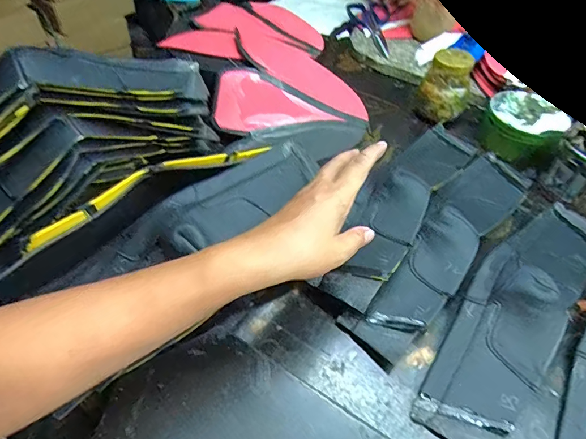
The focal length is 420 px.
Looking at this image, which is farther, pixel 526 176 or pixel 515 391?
pixel 526 176

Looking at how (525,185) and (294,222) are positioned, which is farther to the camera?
(525,185)

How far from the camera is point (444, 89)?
1.902 feet

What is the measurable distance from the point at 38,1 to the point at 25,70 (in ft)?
2.43

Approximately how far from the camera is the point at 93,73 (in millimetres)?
405

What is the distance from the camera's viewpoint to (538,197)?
51.8cm

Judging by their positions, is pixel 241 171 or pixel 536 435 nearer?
pixel 536 435

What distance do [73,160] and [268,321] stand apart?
0.787 ft

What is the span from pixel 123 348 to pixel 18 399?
6.4 centimetres

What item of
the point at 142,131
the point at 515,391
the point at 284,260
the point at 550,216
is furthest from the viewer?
the point at 550,216

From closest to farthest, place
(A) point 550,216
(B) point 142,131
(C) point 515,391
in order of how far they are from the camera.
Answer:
(C) point 515,391
(B) point 142,131
(A) point 550,216

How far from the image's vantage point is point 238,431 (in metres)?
0.32

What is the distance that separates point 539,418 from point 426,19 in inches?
23.89

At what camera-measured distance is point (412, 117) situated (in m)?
0.64

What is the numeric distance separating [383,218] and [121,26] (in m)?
0.99

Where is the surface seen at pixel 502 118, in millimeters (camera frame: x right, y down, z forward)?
(272, -131, 542)

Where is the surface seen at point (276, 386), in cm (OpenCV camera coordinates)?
(-1.4, 13.8, 34.3)

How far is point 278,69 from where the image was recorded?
1.931ft

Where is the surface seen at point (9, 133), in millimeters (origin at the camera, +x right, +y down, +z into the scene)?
(-248, -76, 365)

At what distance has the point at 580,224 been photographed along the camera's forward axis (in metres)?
0.49

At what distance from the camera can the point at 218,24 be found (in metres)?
0.64

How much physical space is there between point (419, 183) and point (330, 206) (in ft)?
0.62

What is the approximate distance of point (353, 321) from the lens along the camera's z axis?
0.40 metres
